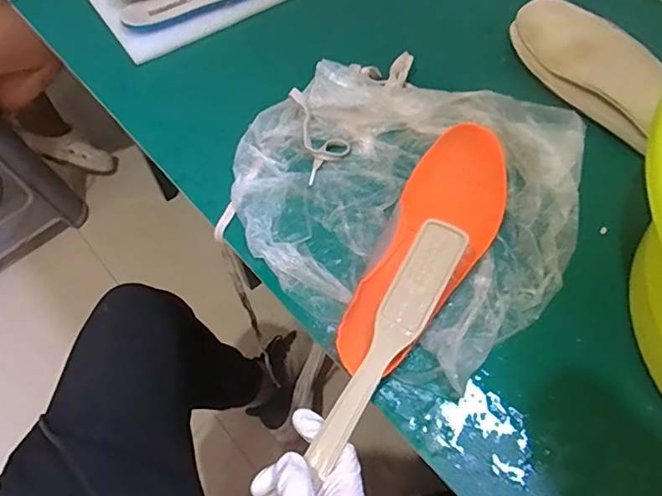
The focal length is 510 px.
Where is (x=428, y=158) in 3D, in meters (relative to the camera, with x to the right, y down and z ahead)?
(0.091, -0.083, 0.472)

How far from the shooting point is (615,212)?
1.508 feet

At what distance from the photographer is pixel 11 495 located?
0.499 metres

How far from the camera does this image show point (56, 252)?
4.442ft

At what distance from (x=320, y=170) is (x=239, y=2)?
0.911 feet

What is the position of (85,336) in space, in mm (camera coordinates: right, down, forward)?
(-291, 104, 602)

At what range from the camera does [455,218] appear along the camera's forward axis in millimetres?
447

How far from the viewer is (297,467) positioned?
339 mm

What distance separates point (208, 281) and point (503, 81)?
92.1 cm

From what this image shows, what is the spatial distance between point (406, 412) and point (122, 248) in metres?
1.175

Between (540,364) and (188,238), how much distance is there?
109.8 cm

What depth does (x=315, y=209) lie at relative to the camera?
474 mm

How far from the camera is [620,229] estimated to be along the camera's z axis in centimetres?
45.3

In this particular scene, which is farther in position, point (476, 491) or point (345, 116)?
point (345, 116)

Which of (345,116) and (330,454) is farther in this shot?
(345,116)

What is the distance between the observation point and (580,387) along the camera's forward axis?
1.272 ft

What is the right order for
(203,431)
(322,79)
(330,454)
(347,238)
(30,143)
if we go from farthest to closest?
(30,143) > (203,431) > (322,79) > (347,238) > (330,454)

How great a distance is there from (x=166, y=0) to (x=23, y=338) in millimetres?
1136

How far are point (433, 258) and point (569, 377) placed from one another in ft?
0.457

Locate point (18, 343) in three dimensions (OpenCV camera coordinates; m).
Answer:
(-0.844, 0.259, 1.377)

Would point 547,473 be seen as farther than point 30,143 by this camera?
No

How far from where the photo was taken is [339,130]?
52.0 centimetres

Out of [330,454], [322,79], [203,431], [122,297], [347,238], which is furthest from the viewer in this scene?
[203,431]
